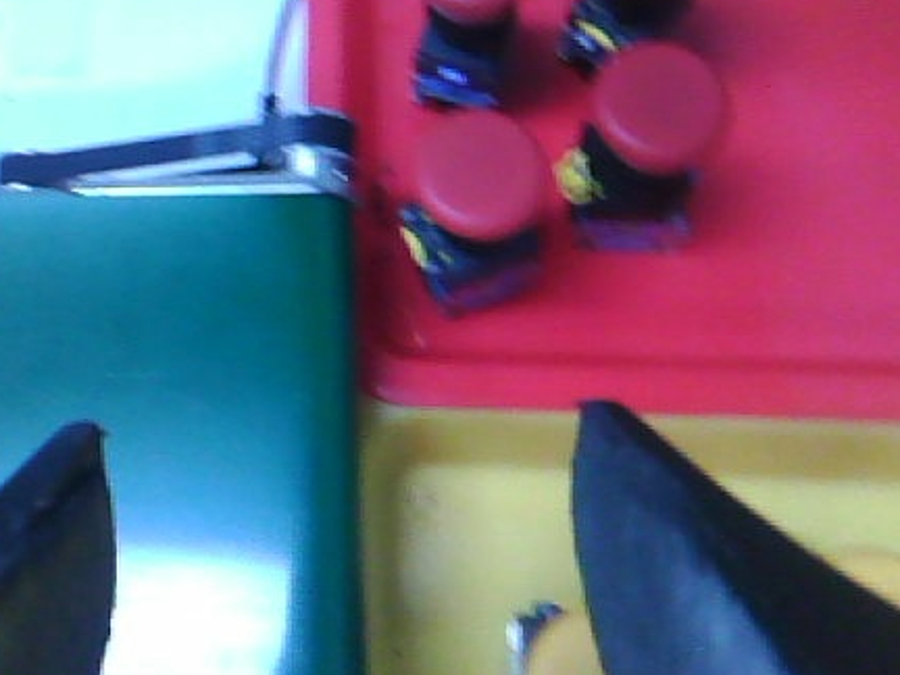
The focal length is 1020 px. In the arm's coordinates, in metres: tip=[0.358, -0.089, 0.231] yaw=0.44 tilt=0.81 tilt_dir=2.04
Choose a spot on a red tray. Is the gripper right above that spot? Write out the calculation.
Red tray: pixel (834, 288)
Going straight down, the gripper lands at: (380, 628)
Offset right in the picture: about 0.153 m
Offset up in the picture: about 0.102 m
Picture right, in the arm's axes = (cos(yaw), sin(yaw)) = (cos(0.44), sin(0.44)) = (0.905, 0.426)
Picture up, in the arm's axes = (-sin(yaw), cos(yaw)) = (-0.426, 0.905)
Move = offset right * picture right + offset up * picture up = 0.153 * (0.905, 0.426) + 0.102 * (-0.426, 0.905) = (0.095, 0.157) m
Target = tip + move = (0.358, -0.089) + (0.095, 0.157) = (0.453, 0.068) m
Distance to move = sqrt(0.095^2 + 0.157^2) = 0.184 m
Lined up (within 0.02 m)? 0.184 >= 0.02, so no
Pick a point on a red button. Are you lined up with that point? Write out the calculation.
Red button: pixel (478, 171)
Going straight down, the gripper lands at: (380, 628)
Offset right in the picture: about 0.032 m
Offset up in the picture: about 0.110 m
Picture right, in the arm's axes = (cos(yaw), sin(yaw)) = (cos(0.44), sin(0.44)) = (0.905, 0.426)
Picture up, in the arm's axes = (-sin(yaw), cos(yaw)) = (-0.426, 0.905)
Move = offset right * picture right + offset up * picture up = 0.032 * (0.905, 0.426) + 0.110 * (-0.426, 0.905) = (-0.018, 0.113) m
Target = tip + move = (0.358, -0.089) + (-0.018, 0.113) = (0.340, 0.024) m
Distance to move = sqrt((-0.018)^2 + 0.113^2) = 0.114 m
Lined up (within 0.02 m)? 0.114 >= 0.02, so no
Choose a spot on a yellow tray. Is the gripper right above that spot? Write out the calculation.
Yellow tray: pixel (469, 538)
Going straight down, the gripper lands at: (380, 628)
Offset right in the picture: about 0.028 m
Offset up in the picture: about 0.025 m
Picture right, in the arm's axes = (cos(yaw), sin(yaw)) = (cos(0.44), sin(0.44)) = (0.905, 0.426)
Picture up, in the arm's axes = (-sin(yaw), cos(yaw)) = (-0.426, 0.905)
Move = offset right * picture right + offset up * picture up = 0.028 * (0.905, 0.426) + 0.025 * (-0.426, 0.905) = (0.015, 0.035) m
Target = tip + move = (0.358, -0.089) + (0.015, 0.035) = (0.373, -0.054) m
Distance to move = sqrt(0.015^2 + 0.035^2) = 0.038 m
Lined up (within 0.02 m)? 0.038 >= 0.02, so no
